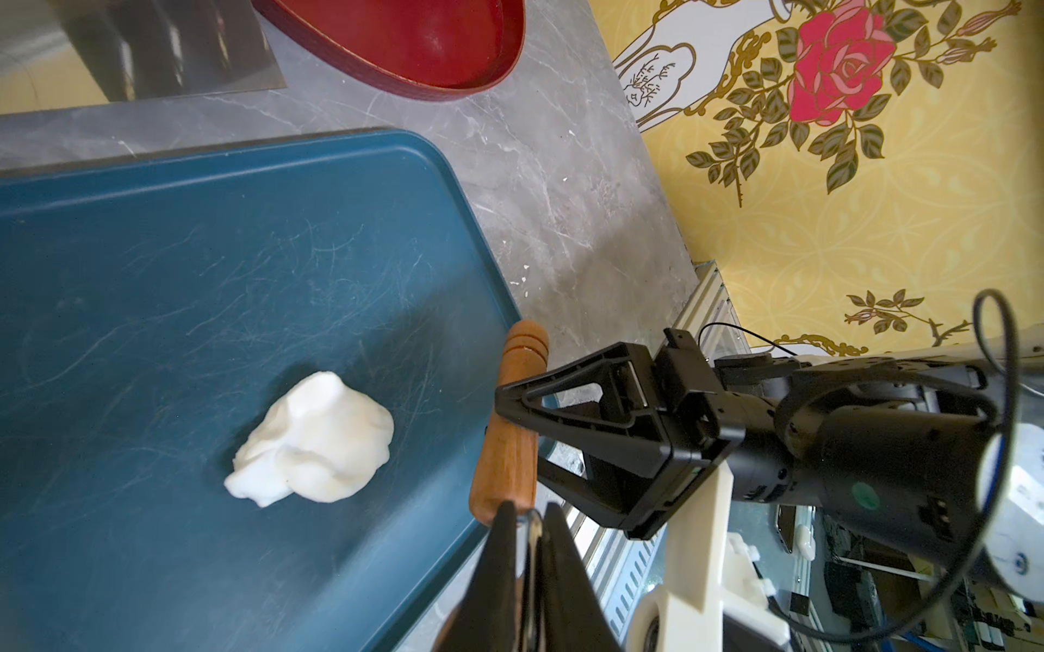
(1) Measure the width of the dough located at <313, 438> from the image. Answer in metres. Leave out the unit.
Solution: 0.060
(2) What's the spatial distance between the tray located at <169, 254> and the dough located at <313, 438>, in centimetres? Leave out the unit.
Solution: 11.2
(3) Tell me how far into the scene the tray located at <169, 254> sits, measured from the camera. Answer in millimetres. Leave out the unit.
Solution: 183
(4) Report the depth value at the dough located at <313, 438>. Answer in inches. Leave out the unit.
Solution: 7.6
